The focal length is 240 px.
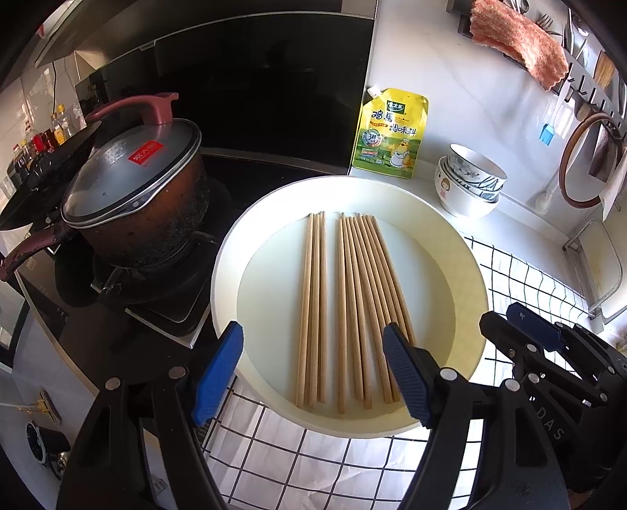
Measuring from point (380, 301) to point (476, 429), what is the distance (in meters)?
0.222

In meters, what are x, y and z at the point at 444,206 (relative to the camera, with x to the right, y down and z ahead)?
(0.253, -0.109, 0.404)

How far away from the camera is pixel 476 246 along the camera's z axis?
13.32 inches

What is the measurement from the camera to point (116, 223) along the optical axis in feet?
0.526

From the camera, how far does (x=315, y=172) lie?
1.408 feet

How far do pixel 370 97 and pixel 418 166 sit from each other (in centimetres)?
17.2

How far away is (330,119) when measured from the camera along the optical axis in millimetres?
350

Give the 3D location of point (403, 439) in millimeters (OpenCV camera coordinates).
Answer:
(99, 193, 197)

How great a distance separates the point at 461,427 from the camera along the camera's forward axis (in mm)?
47

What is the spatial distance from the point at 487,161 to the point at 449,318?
1.045 feet

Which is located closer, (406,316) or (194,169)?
(194,169)

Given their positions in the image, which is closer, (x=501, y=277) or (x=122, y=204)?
(x=122, y=204)

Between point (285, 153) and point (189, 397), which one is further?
point (285, 153)

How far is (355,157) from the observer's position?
43.8 cm

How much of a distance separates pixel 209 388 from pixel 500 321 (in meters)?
0.165

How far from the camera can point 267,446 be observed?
7.32 inches

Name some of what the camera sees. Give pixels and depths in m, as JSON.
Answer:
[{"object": "dark glossy panel", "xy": [255, 86], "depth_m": 0.325}, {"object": "black stove", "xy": [157, 306], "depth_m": 0.257}]

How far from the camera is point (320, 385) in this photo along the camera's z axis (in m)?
0.209
